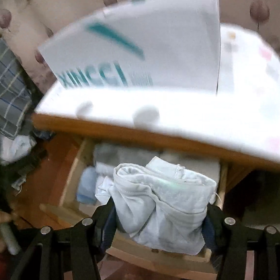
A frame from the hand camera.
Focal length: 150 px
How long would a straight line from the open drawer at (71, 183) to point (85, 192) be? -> 49 mm.
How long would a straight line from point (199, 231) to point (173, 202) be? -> 29 mm.
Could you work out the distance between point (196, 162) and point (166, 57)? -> 215 mm.
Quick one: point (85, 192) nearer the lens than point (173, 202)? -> No.
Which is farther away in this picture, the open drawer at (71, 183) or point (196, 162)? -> The open drawer at (71, 183).
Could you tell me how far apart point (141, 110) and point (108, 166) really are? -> 183 mm.
